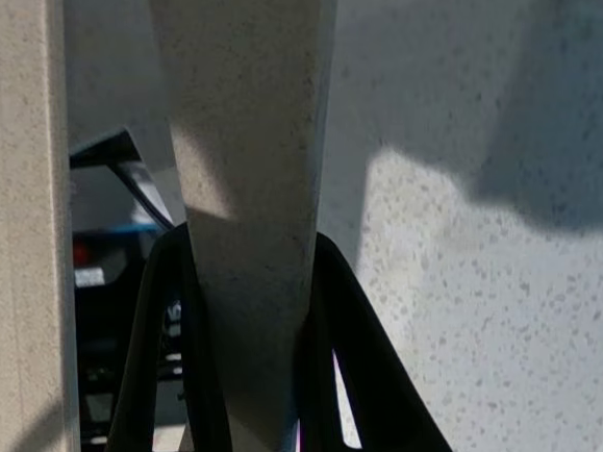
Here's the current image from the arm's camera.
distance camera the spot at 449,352 32.4 centimetres
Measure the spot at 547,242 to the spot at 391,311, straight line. 7.2 centimetres
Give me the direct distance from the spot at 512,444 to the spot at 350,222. 14.9 centimetres
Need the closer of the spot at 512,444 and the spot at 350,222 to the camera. the spot at 350,222
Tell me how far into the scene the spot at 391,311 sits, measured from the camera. 31.3 centimetres
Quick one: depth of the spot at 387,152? 28.4 centimetres
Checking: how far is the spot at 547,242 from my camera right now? 30.8 centimetres
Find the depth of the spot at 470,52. 27.4 centimetres
